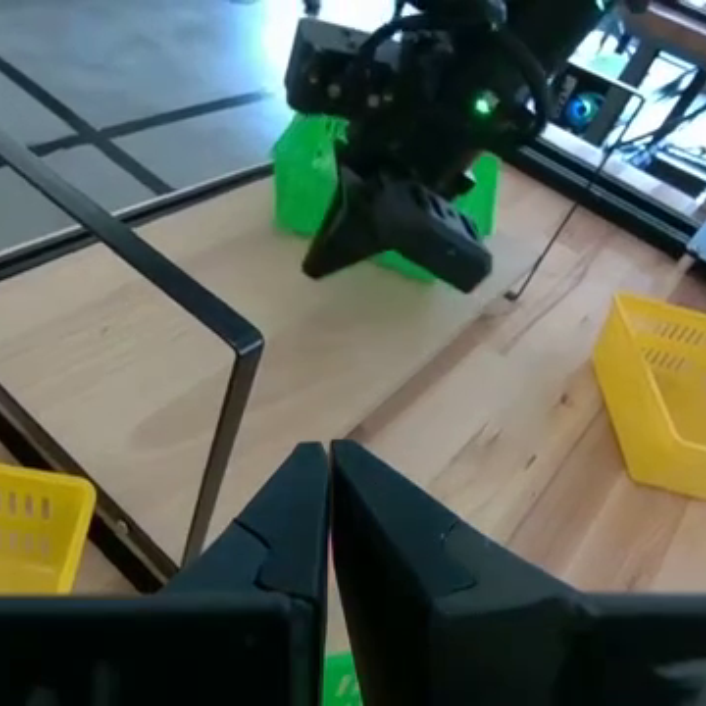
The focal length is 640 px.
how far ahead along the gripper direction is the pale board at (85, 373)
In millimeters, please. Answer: 210 mm forward.
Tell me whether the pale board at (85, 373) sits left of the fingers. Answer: yes
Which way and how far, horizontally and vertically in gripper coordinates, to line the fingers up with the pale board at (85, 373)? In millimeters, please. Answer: 105 mm left; 64 mm down.
